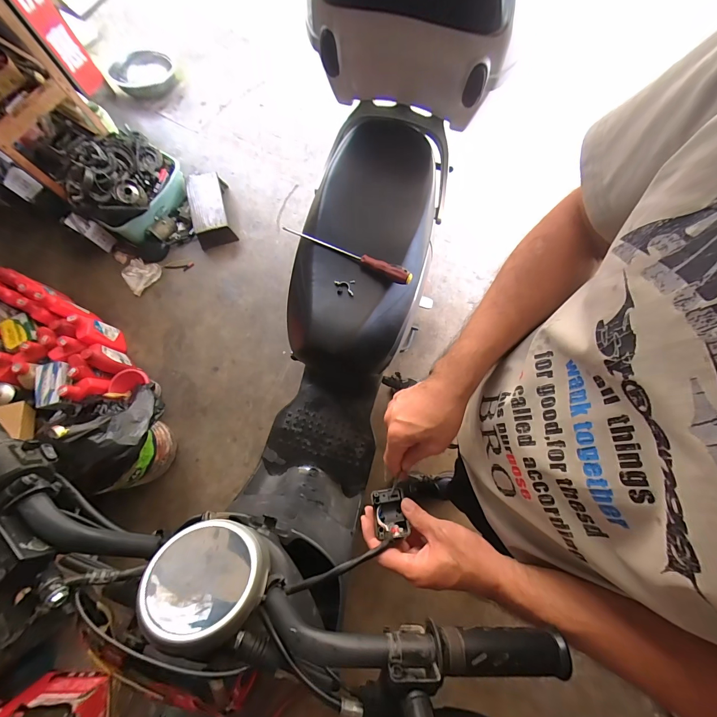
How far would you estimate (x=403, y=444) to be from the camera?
372 millimetres

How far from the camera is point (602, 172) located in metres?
0.291

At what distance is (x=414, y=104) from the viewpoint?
0.827m

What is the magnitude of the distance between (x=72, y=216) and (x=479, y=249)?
6.574ft

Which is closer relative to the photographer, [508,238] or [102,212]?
[508,238]

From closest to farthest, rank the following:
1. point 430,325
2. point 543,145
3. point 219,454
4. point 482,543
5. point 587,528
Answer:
1. point 587,528
2. point 482,543
3. point 543,145
4. point 219,454
5. point 430,325

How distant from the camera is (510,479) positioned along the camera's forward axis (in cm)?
33.6

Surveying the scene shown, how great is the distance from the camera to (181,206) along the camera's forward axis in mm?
1798

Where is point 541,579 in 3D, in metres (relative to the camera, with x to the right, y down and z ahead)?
(0.183, 0.222, 0.324)

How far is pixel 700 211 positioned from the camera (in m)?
0.180

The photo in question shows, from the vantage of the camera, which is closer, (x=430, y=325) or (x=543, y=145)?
(x=543, y=145)

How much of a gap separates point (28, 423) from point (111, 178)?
113.3 centimetres

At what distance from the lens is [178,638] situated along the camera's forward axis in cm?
28.9

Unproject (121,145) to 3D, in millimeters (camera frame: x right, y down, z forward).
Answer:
(-1145, -1030, 1564)

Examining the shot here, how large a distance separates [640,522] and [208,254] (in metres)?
1.997

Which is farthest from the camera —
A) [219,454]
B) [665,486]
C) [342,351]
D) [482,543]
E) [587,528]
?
[219,454]

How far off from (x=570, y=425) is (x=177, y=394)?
1.606 meters

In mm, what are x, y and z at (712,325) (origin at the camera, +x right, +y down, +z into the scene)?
(179, -17, 164)

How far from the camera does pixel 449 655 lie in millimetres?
265

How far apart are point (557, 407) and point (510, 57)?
69.8cm

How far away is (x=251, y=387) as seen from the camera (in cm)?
151.1

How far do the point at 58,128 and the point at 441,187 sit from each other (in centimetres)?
235.9

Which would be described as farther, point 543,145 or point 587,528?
point 543,145
